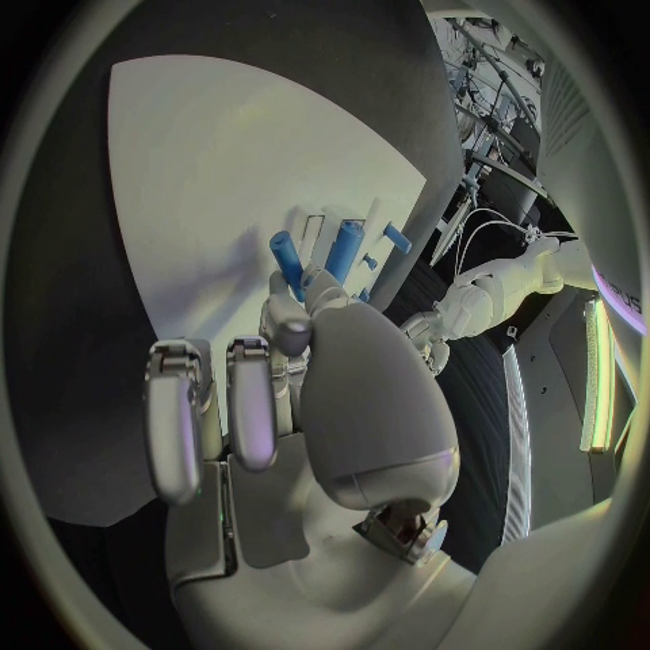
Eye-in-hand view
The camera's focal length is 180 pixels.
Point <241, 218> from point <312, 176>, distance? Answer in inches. Around 2.2 inches.
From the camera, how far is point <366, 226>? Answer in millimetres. Around 205 millimetres.
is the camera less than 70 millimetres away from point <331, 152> No.
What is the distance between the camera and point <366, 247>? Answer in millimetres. Looks like 239 millimetres.
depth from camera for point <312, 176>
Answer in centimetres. That's 11.5 centimetres.
